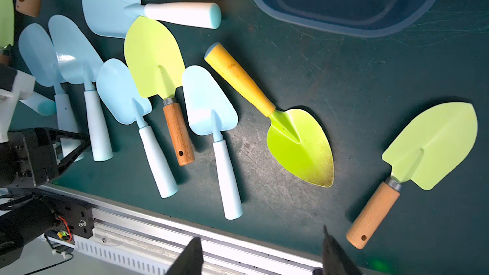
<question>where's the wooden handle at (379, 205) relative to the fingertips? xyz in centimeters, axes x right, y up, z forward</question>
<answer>(14.1, -3.6, 17.1)</answer>
